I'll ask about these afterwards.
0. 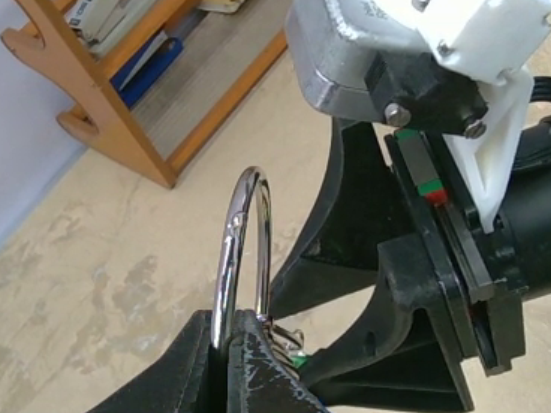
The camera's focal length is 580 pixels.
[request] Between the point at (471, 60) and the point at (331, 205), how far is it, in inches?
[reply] Between the point at (331, 205) and the point at (471, 60), the distance is 4.3 inches.
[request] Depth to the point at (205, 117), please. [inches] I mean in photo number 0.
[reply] From where the picture was taken, the point at (205, 117) is about 24.4 inches away.
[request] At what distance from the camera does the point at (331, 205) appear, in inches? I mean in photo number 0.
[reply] The point at (331, 205) lies at roughly 8.8 inches from the camera.
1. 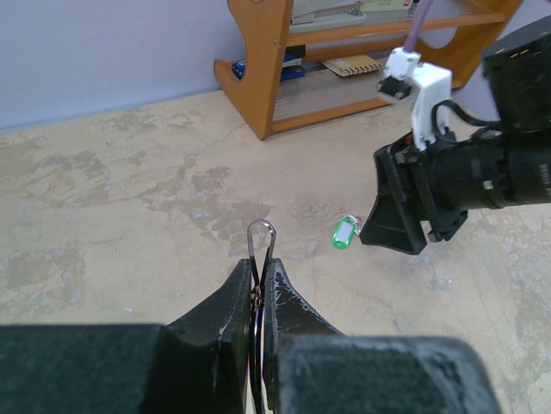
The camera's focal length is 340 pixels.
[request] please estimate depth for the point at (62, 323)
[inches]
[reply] The point at (62, 323) sits 12.8 inches from the camera.
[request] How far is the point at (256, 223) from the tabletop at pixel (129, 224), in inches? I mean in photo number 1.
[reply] The point at (256, 223) and the tabletop at pixel (129, 224) sit about 6.0 inches from each other.
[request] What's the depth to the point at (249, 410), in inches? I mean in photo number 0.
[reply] The camera is separated from the point at (249, 410) by 3.3 inches.
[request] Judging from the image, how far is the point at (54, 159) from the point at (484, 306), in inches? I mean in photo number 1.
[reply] Measured point to point, the point at (54, 159) and the point at (484, 306) are 22.8 inches apart.
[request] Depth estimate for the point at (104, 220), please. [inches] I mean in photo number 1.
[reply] Relative to the camera, the point at (104, 220) sits at a depth of 15.7 inches.
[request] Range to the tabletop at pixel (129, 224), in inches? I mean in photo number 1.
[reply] The distance between the camera and the tabletop at pixel (129, 224) comes out to 15.8 inches.
